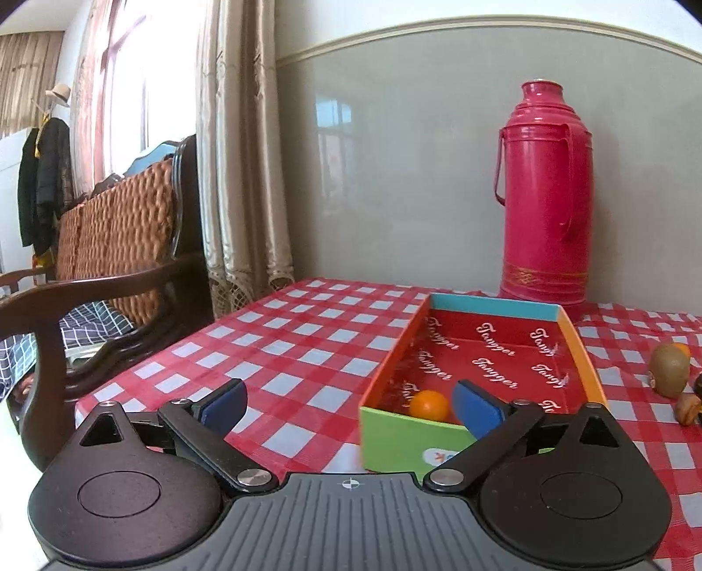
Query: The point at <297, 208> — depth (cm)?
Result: About 74.0 cm.
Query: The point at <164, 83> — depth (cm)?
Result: About 95.5 cm.
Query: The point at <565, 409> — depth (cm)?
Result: About 24.3 cm.
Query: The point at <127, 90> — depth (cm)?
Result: About 110.2 cm.
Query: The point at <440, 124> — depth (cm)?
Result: About 53.9 cm.
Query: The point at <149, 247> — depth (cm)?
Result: About 76.3 cm.
